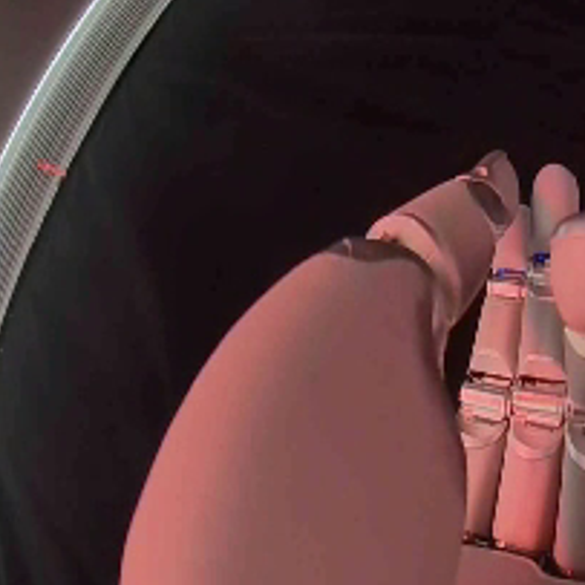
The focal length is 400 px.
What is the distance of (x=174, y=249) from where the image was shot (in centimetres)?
87.9

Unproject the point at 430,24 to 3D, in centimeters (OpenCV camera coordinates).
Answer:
(28.2, -49.5, 78.4)

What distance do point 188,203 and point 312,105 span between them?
32.5cm

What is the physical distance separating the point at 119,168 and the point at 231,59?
386mm

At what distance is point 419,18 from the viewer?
2.635 feet

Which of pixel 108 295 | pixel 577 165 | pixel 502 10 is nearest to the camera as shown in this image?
pixel 577 165

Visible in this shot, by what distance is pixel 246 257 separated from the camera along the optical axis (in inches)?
30.85

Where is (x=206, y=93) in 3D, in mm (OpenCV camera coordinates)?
(-245, -414, 1017)

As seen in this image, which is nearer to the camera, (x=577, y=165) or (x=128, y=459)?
(x=577, y=165)

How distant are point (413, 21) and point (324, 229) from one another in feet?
1.521

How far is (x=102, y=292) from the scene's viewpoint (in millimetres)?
943

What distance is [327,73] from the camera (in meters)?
0.855

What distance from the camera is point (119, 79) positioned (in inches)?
49.93

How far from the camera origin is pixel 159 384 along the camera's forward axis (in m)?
0.783

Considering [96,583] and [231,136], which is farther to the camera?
[231,136]

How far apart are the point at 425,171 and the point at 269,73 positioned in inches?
18.59

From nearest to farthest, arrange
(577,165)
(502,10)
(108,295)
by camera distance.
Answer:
1. (577,165)
2. (502,10)
3. (108,295)

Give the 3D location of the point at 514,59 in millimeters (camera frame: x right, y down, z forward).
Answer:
(429, -400, 671)

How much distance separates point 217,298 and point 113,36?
982 millimetres

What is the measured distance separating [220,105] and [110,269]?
41.3cm

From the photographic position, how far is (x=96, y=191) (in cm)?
109.2

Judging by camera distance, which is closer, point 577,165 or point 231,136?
point 577,165

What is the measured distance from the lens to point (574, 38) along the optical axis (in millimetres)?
628
